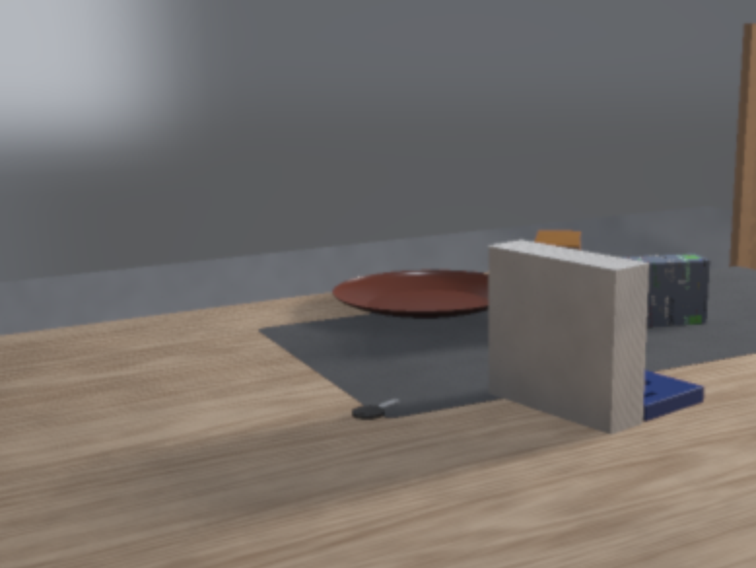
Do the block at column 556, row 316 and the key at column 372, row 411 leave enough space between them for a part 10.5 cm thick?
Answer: No.
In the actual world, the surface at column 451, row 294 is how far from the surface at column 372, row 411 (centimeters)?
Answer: 40.3
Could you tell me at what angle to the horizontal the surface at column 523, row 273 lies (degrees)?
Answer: 90
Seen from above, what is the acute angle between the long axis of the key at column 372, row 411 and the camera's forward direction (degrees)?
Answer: 23
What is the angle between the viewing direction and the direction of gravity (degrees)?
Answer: 78
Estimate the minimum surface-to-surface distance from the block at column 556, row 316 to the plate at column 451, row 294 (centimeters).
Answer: 19.4
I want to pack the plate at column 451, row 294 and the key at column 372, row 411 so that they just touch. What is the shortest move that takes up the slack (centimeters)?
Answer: 22.7
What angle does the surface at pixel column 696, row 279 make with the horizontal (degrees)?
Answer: 90
